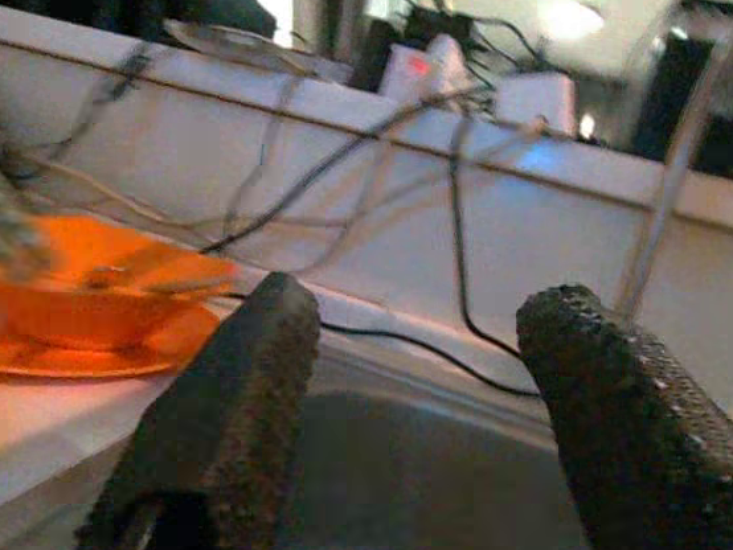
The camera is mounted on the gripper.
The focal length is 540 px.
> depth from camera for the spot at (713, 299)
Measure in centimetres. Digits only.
44.9
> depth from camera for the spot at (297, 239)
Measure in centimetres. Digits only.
54.2
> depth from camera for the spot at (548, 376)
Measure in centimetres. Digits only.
9.1
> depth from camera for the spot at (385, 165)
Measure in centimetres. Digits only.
50.1
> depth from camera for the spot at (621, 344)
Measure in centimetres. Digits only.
7.3
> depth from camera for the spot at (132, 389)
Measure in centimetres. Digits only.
33.4
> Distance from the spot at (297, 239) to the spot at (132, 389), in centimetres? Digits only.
24.4
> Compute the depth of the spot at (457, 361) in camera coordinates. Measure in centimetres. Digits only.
50.0
